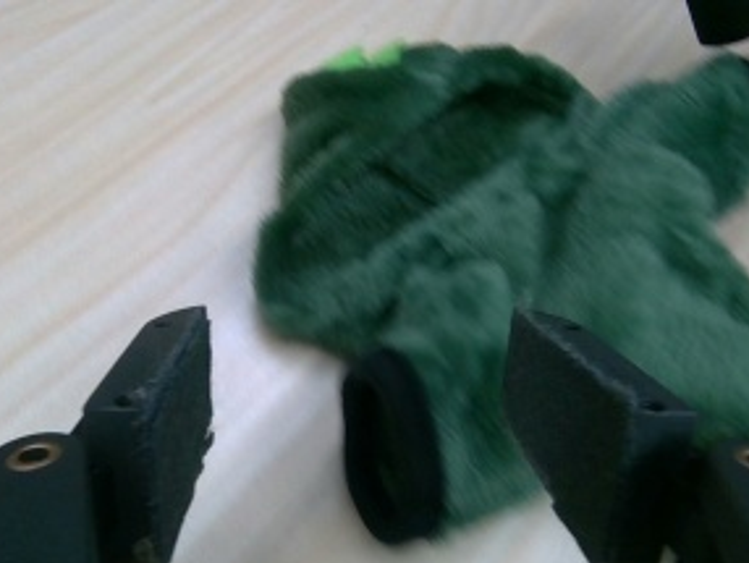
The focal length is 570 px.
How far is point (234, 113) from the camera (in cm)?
22.8
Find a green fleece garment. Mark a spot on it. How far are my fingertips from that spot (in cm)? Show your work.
Where the fingertips would meet: at (357, 352), depth: about 11.4 cm
Green fleece garment: at (540, 247), depth: about 16.1 cm
Ahead = object depth - fingertip depth = 16.1 - 11.4 = 4.7 cm
Right of the fingertips: about 5.6 cm
Down from the fingertips: about -2.6 cm
Straight-line distance = sqrt(ahead^2 + right^2 + down^2) = sqrt(4.7^2 + 5.6^2 + (-2.6)^2) = 7.8 cm
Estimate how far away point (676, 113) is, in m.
0.16
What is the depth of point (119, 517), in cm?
7.1
